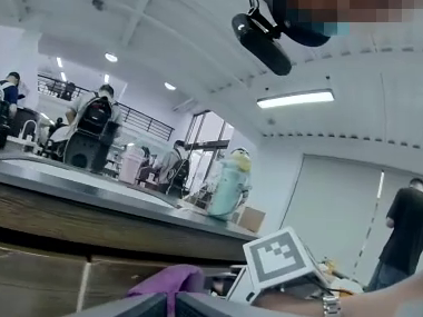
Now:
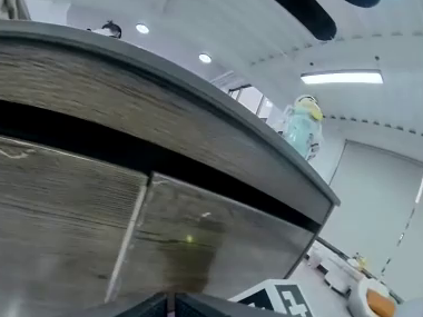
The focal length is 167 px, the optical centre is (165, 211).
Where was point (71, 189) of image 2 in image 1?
[40, 273]
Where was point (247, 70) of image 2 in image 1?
[208, 97]
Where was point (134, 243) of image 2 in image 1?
[86, 299]
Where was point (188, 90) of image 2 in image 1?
[104, 208]
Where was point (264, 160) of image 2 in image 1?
[173, 235]
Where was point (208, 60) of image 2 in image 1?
[172, 88]
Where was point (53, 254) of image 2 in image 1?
[33, 310]
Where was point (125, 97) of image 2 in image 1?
[63, 219]
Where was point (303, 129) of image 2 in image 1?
[232, 181]
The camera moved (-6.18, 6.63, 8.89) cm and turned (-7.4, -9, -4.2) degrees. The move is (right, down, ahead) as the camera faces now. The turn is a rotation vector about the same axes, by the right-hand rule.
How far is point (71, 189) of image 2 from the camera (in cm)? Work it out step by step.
Match in image 1: (40, 273)
Lens distortion: too large to triangulate
Estimated depth: about 13.6 cm
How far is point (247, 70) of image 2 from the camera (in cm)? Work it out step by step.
Match in image 1: (208, 97)
Lens distortion: too large to triangulate
Estimated depth: about 238.5 cm
